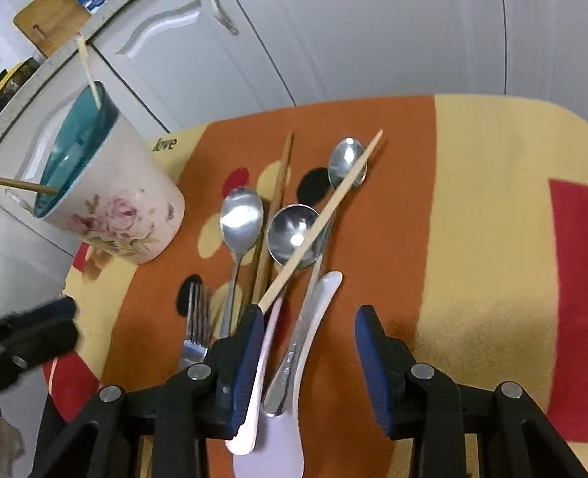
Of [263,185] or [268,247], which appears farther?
[263,185]

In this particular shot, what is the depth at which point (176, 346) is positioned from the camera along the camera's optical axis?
0.208m

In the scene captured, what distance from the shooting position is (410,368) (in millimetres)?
78

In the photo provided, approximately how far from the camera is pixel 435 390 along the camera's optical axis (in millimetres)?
68

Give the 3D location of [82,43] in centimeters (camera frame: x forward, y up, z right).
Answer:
(17.5, 17.0, -18.7)

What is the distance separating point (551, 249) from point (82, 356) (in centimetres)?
41.3

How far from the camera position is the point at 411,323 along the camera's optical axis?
0.151 metres

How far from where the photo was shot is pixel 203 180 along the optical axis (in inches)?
11.64

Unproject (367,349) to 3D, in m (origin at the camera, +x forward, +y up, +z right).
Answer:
(0.097, -0.038, 0.025)

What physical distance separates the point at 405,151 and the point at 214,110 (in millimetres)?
647

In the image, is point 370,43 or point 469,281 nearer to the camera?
point 469,281

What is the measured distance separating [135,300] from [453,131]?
0.308 m

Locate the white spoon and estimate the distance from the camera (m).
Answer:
(271, 469), 0.129 m

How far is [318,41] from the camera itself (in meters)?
0.469

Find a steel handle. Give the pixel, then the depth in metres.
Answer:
(281, 385), 0.152 metres

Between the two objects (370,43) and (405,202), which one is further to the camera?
(370,43)

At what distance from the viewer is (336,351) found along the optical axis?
161 mm

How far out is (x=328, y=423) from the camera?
0.141 metres

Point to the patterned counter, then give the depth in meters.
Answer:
(497, 193), 0.163 meters

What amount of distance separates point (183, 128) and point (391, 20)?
659 mm
